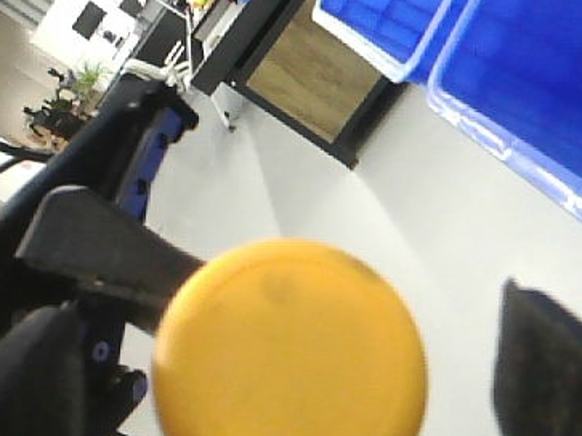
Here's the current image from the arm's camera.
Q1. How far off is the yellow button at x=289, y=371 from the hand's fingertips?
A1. 1.2 centimeters.

